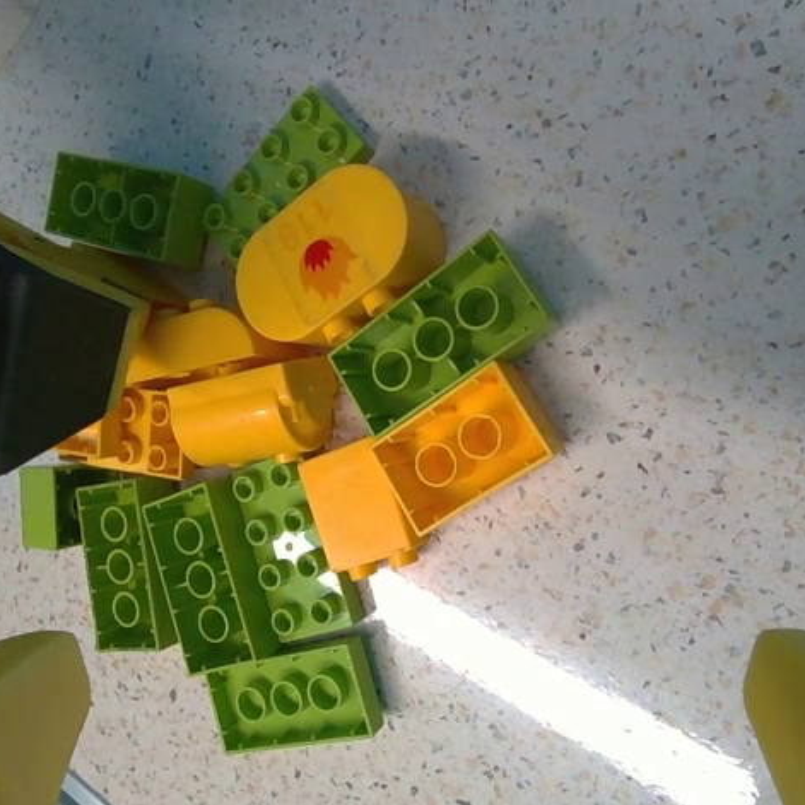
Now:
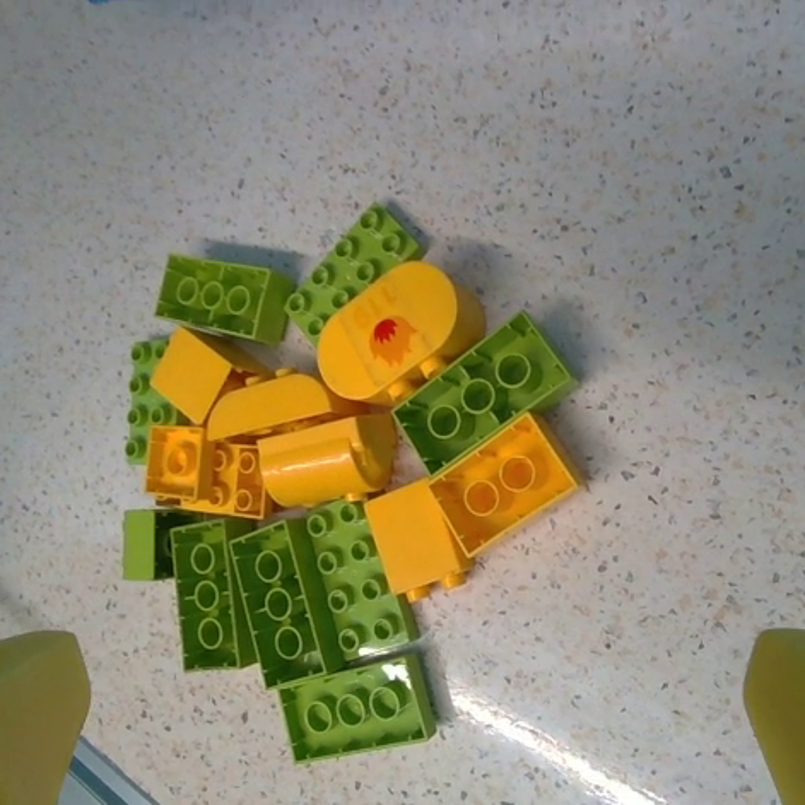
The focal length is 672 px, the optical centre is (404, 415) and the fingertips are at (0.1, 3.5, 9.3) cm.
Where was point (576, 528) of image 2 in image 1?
[550, 498]
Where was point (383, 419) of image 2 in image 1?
[320, 364]
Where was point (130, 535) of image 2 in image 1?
[28, 496]
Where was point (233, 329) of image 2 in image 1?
[139, 248]
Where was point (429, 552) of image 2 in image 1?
[374, 527]
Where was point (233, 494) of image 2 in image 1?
[145, 450]
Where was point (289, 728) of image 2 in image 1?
[218, 715]
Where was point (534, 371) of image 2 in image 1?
[502, 309]
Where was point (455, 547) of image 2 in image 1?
[404, 523]
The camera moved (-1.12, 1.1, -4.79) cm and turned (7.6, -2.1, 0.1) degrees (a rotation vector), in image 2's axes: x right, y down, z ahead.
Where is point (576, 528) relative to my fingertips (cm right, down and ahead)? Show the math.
Same point in image 1: (550, 498)
Lens distortion: small
With the camera's turn undone = (550, 498) rotated by (-7.6, 2.1, -0.1) degrees = (580, 591)
Parallax in y = 591 - 528 = 63 px
Pixels from centre = 591 - 415 = 176 px
Depth = (focal length · move down - pixels from centre · move ahead) / parallax = (672 · 1.1 - 176 · (-4.79)) / 63 = (739.2 - (-843.04)) / 63 = 1582.24 / 63 = 25.1 cm
Right of the camera = (x - centre x) · depth / focal length = (576 - 404) · 25.1 / 672 = 6.4 cm
Down from the camera = (y - centre y) · depth / focal length = (528 - 415) · 25.1 / 672 = 4.2 cm
From the fingertips = (right, down, depth) - fingertips = (6.4, 4.2, 25.1) - (0.1, 3.5, 9.3) = (6.3, 0.7, 15.8) cm
Between the fingers? no
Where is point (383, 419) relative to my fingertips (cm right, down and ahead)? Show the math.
Same point in image 1: (320, 364)
Lens distortion: small
With the camera's turn undone = (320, 364) rotated by (-7.6, 2.1, -0.1) degrees = (345, 453)
Parallax in x = 345 - 383 = -38 px
Pixels from centre = 345 - 404 = -59 px
Depth = (focal length · move right - pixels from centre · move ahead) / parallax = (672 · (-1.12) - (-59) · (-4.79)) / (-38) = (-752.64 - 282.61) / (-38) = -1035.25 / (-38) = 27.2 cm
Right of the camera = (x - centre x) · depth / focal length = (383 - 404) · 27.2 / 672 = -0.8 cm
Down from the camera = (y - centre y) · depth / focal length = (419 - 415) · 27.2 / 672 = 0.2 cm
From the fingertips = (right, down, depth) - fingertips = (-0.8, 0.2, 27.2) - (0.1, 3.5, 9.3) = (-0.9, -3.3, 17.9) cm
Between the fingers? no
